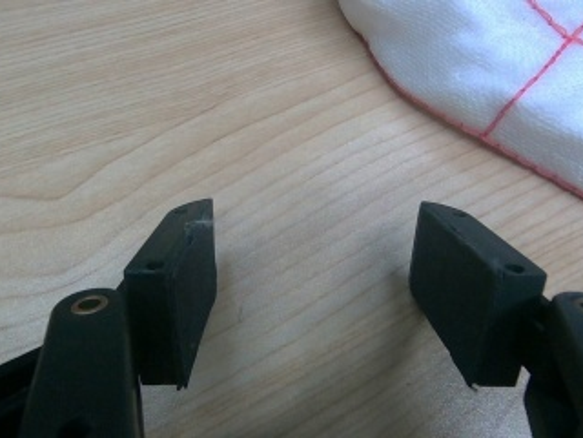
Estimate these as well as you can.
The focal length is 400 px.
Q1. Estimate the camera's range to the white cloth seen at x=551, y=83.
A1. 4.5 in.

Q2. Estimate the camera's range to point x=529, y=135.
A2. 4.7 in.

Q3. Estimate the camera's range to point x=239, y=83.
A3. 5.7 in.

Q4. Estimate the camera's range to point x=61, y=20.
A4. 6.3 in.

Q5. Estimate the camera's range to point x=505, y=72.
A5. 4.6 in.

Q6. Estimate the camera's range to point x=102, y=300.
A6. 2.6 in.

